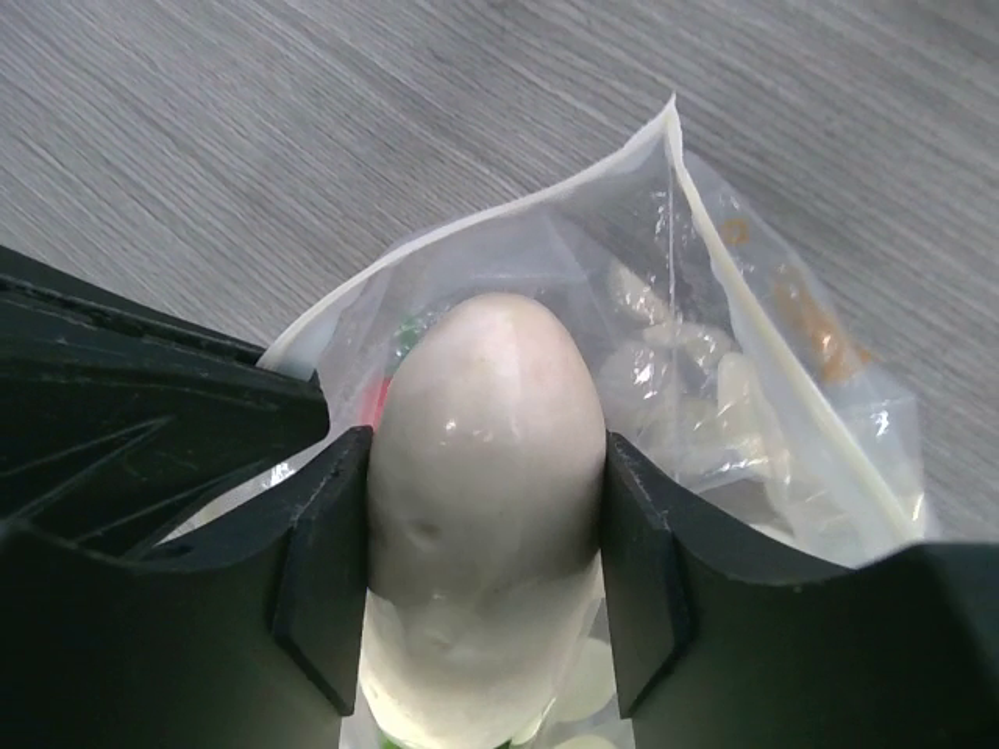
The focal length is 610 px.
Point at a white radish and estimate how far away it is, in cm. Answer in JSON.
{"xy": [486, 375], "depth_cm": 11.4}
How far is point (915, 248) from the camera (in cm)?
18.7
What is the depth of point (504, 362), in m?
0.11
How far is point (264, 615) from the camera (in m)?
0.07
